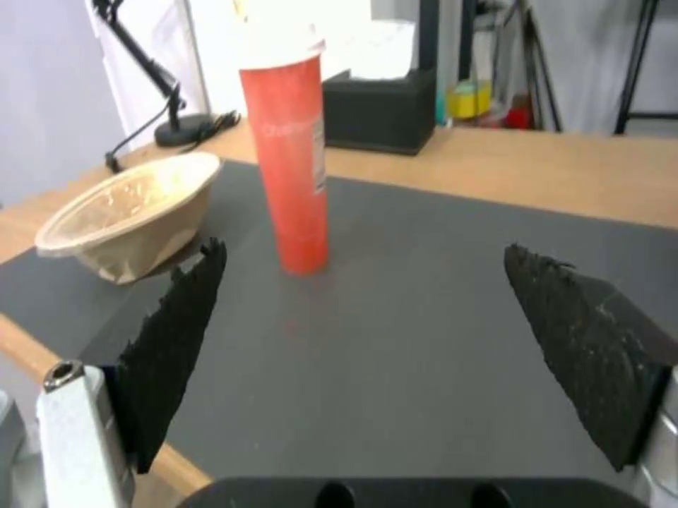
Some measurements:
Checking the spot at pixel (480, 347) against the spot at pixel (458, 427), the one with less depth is the spot at pixel (458, 427).
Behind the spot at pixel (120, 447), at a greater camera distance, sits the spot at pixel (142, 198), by 40.7 centimeters.
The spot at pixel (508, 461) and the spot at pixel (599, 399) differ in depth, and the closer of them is the spot at pixel (599, 399).
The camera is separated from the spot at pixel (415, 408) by 25.6 centimeters.
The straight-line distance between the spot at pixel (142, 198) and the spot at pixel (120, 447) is 47.5 centimeters.
